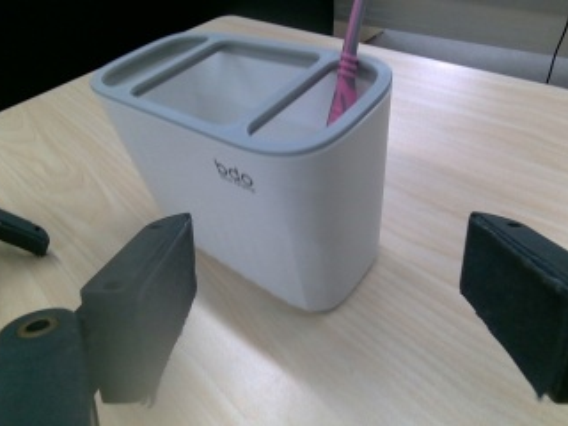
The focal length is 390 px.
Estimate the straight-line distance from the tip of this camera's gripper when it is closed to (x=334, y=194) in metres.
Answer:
0.040

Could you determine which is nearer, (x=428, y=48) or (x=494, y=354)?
(x=494, y=354)

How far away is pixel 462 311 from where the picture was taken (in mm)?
201

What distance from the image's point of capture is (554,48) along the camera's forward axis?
47.41 inches

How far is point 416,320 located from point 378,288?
0.027 metres

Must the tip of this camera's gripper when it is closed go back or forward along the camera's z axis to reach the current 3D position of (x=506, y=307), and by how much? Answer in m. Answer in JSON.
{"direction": "back", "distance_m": 0.032}

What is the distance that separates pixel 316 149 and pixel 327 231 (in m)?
0.044

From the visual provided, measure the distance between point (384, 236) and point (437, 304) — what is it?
5.5 centimetres

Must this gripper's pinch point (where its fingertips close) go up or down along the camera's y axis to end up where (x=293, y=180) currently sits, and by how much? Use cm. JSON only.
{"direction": "up", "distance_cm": 1.8}

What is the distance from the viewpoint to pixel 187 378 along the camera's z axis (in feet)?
0.646

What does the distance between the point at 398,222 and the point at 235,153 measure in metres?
0.146

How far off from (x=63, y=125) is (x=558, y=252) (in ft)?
1.537

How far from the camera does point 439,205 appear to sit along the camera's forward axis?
0.258m

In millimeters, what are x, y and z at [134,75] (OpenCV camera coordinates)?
(-86, -79, 222)

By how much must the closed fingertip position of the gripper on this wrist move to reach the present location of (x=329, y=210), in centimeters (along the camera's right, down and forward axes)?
(0.6, -0.7, 4.2)

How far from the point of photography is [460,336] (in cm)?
19.1

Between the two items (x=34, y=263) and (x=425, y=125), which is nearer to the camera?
(x=34, y=263)

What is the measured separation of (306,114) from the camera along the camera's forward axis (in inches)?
7.87

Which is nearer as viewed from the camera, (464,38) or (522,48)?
(522,48)

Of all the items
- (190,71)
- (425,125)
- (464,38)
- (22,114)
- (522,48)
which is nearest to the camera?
(190,71)

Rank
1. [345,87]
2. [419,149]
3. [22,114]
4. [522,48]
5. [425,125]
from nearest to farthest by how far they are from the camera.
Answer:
[345,87] < [419,149] < [425,125] < [22,114] < [522,48]

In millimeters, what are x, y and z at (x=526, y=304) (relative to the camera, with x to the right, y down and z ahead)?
(47, 18, 74)

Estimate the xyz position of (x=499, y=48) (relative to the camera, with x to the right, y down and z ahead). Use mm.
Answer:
(829, -631, 1449)

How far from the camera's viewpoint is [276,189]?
5.68 inches

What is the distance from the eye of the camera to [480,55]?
152.7 cm

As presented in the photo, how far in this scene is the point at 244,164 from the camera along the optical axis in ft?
0.475

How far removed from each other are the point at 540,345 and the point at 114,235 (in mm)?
273
